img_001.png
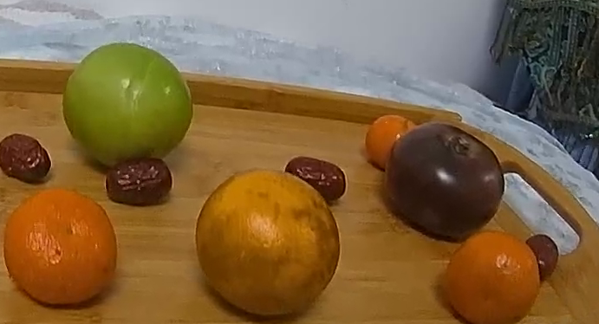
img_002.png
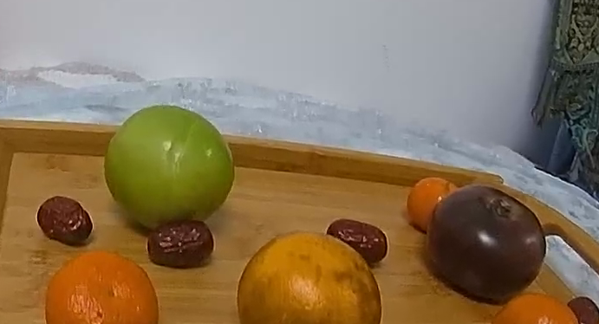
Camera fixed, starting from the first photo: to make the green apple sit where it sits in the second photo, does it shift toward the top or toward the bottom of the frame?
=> toward the bottom
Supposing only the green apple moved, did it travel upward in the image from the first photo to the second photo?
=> no
